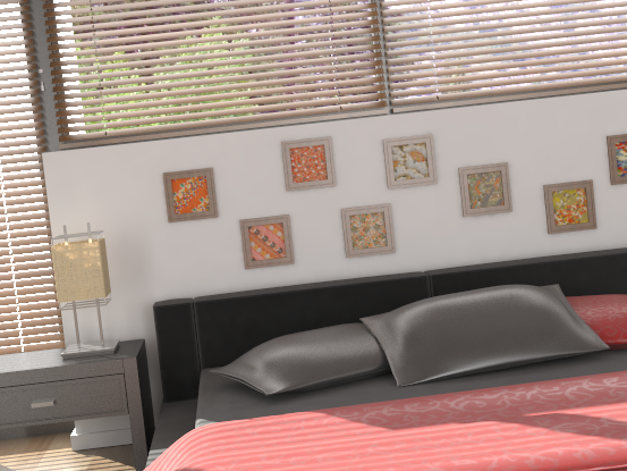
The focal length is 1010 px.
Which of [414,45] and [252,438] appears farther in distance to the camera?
[414,45]

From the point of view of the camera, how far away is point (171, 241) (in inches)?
158

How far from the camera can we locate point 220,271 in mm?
4035

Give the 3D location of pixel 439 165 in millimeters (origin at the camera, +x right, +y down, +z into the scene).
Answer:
(506, -284, 4088)

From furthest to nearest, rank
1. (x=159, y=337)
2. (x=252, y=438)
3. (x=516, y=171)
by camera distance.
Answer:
(x=516, y=171) → (x=159, y=337) → (x=252, y=438)

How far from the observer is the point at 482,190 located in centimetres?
411

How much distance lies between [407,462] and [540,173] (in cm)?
212

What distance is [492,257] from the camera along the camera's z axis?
4131mm

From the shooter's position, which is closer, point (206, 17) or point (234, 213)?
point (234, 213)

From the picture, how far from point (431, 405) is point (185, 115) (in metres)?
1.95

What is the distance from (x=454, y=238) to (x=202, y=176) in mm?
1049

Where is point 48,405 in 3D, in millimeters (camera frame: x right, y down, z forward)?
(-947, 607, 3553)

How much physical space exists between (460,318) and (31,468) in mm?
1749

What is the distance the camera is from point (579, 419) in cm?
249

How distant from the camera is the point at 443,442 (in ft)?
7.91

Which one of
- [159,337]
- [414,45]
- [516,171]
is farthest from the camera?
[414,45]

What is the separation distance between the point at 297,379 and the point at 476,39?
1.93 metres

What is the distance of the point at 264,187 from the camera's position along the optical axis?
13.2 ft

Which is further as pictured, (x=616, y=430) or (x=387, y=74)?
(x=387, y=74)

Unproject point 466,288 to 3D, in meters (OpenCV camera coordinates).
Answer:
(0.59, 0.21, 3.94)

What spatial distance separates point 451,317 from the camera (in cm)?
337

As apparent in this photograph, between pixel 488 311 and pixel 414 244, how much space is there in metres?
0.76

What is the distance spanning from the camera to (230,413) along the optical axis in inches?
122
